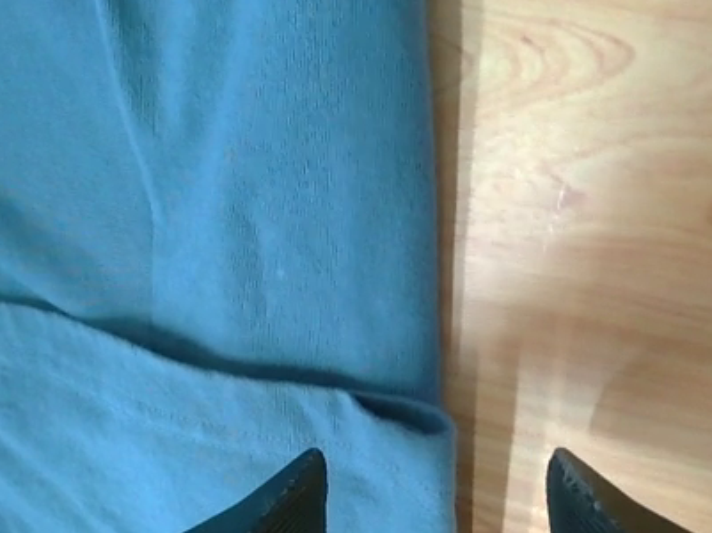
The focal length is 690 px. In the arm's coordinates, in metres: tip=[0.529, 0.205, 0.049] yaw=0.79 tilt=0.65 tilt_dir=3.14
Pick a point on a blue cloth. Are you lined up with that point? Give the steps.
Blue cloth: at (160, 270)
Where the gripper would land if lowered vertically: (485, 417)
Error right in the picture ≈ -0.096 m
Error up in the picture ≈ 0.026 m
Picture right, in the arm's axes = (cos(yaw), sin(yaw)) = (cos(0.79), sin(0.79)) = (0.704, 0.710)
Picture up, in the arm's axes = (-sin(yaw), cos(yaw)) = (-0.710, 0.704)
Move = error right * picture right + error up * picture up = -0.096 * (0.704, 0.710) + 0.026 * (-0.710, 0.704) = (-0.086, -0.050) m
Target = tip + move = (0.529, 0.205) + (-0.086, -0.050) = (0.443, 0.155) m
Length of the move = sqrt((-0.086)^2 + (-0.050)^2) = 0.099 m
Lined up (within 0.02 m)? 0.099 >= 0.02, so no
